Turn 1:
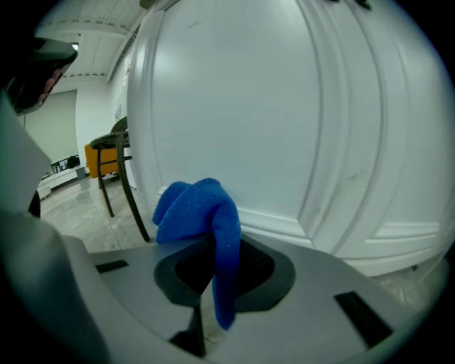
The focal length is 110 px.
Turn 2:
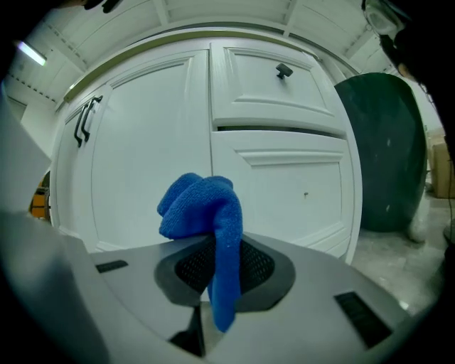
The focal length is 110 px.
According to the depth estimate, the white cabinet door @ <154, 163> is 132 mm from the camera.
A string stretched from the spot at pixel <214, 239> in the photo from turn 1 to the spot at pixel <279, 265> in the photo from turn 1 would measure 56 mm.
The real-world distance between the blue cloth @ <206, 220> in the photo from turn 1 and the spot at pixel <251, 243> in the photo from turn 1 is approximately 42 mm.
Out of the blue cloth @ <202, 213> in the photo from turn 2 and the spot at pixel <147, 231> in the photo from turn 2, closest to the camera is the blue cloth @ <202, 213> in the photo from turn 2.
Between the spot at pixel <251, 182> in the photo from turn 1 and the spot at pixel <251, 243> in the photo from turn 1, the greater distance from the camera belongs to the spot at pixel <251, 182> in the photo from turn 1.
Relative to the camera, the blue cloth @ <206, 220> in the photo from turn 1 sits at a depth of 91 mm.
